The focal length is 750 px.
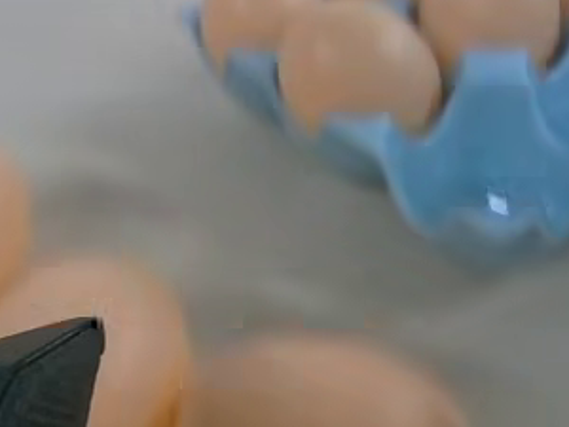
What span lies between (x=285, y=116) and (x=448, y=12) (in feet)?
0.161

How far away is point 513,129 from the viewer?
0.185 metres

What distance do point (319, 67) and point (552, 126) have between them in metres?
0.062

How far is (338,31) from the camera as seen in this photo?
7.37 inches

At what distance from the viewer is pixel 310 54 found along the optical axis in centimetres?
18.9

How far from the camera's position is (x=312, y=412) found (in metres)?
0.113

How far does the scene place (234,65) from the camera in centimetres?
20.6

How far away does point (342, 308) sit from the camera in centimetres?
18.5

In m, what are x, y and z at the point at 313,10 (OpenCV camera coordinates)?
(0.007, -0.050, 0.194)

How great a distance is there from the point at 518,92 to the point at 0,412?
14.8cm

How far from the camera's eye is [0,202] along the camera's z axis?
16.7 centimetres

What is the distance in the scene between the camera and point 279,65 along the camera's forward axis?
0.648 ft

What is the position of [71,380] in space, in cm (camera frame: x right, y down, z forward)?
(-2.6, 2.0, 9.0)

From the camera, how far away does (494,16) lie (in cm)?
19.1

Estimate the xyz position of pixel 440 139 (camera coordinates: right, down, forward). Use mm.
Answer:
(38, -18, 185)
